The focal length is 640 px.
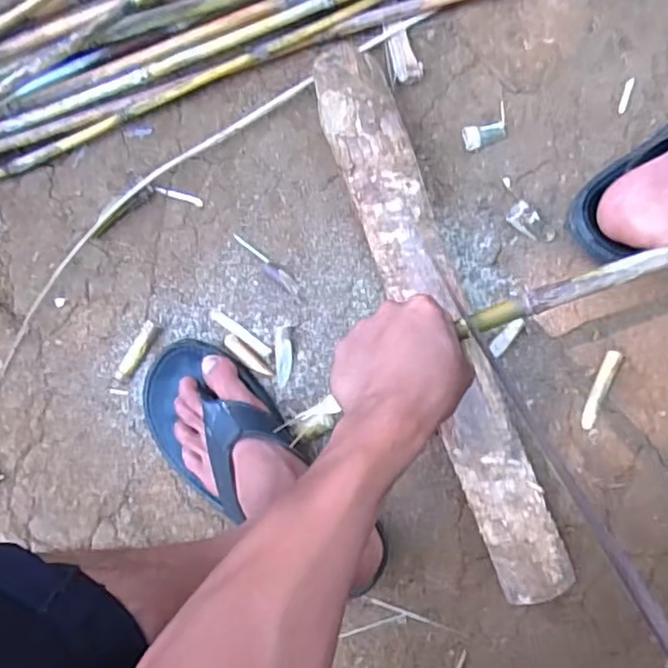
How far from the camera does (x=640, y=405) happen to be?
1.842ft

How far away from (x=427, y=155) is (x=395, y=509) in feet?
1.097

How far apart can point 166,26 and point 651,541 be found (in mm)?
652

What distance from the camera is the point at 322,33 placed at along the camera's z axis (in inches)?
23.76

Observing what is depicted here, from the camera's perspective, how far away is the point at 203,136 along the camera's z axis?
2.067ft

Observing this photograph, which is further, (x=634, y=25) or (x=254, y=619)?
(x=634, y=25)

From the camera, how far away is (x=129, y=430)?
0.623 m

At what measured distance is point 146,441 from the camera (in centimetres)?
62.2

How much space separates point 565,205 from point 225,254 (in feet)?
1.062

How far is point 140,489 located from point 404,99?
458 mm

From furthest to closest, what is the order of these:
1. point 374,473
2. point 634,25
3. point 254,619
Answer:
1. point 634,25
2. point 374,473
3. point 254,619

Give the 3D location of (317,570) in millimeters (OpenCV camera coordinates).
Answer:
(-8, 115, 308)

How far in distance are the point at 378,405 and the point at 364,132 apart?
27.8cm

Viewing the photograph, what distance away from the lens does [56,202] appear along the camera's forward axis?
65.3 cm

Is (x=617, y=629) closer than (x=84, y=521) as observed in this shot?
Yes

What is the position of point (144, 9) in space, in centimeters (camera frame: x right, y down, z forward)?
(-17.5, -29.9, 58.5)

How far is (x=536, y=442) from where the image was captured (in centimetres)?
57.0

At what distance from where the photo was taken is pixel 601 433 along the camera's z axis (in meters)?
0.561

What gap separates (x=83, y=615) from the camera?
12.91 inches

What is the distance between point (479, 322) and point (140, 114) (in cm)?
41.0

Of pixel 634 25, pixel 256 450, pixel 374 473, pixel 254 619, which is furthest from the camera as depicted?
pixel 634 25

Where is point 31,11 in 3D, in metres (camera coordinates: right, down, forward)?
(-0.284, -0.303, 0.597)
